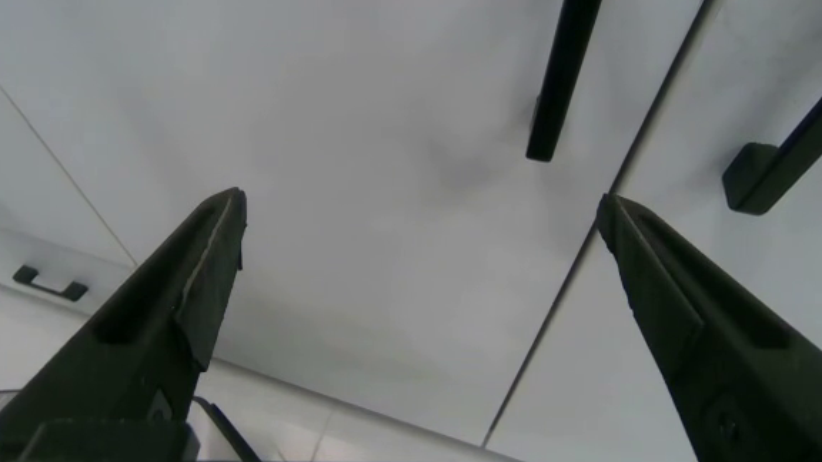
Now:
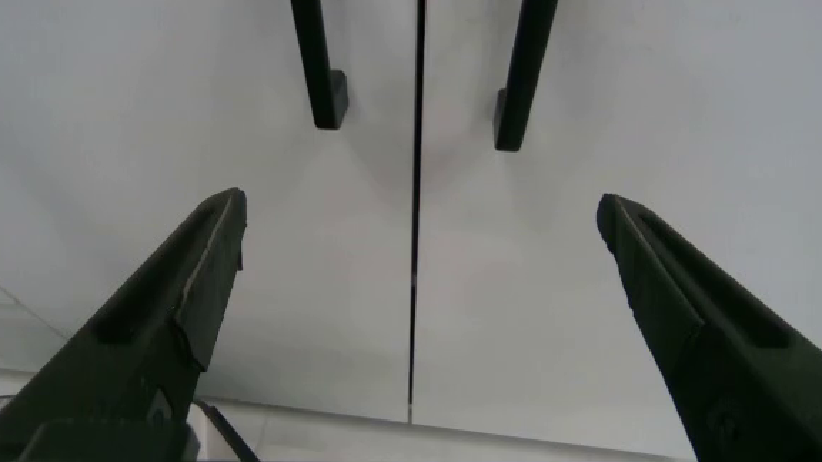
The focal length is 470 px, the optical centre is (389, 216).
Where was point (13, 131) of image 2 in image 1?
[196, 115]
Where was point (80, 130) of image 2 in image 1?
[263, 122]
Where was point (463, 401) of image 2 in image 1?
[550, 433]
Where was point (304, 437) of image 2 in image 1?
[368, 435]
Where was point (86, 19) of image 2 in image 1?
[314, 23]
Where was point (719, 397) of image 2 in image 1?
on the gripper
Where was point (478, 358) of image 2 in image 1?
[587, 396]
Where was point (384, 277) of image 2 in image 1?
[519, 303]
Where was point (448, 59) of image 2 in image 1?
[687, 109]
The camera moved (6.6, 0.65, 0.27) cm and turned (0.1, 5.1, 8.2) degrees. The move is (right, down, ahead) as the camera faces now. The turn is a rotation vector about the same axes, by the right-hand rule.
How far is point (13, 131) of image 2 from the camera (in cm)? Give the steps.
Same point in image 1: (196, 115)
Lens distortion: small
With the camera's turn undone = (196, 115) rotated by (-0.1, -5.1, -8.2) degrees = (132, 144)
Shift in x = 132 - 13 = 119 px
Pixels from centre = 132 - 389 = -257 px
Depth = (focal length * move right - pixels from centre * move ahead) / shift = (470 * 6.6 - (-257) * 0.27) / 119 = (3102 - (-69.39)) / 119 = 3171.39 / 119 = 26.7 cm
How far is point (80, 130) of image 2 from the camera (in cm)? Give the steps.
Same point in image 1: (263, 122)
Lens distortion: small
With the camera's turn undone = (263, 122) rotated by (-0.1, -5.1, -8.2) degrees = (205, 143)
Shift in x = 205 - 80 = 125 px
Pixels from centre = 205 - 389 = -184 px
Depth = (focal length * move right - pixels from centre * move ahead) / shift = (470 * 6.6 - (-184) * 0.27) / 125 = (3102 - (-49.68)) / 125 = 3151.68 / 125 = 25.2 cm
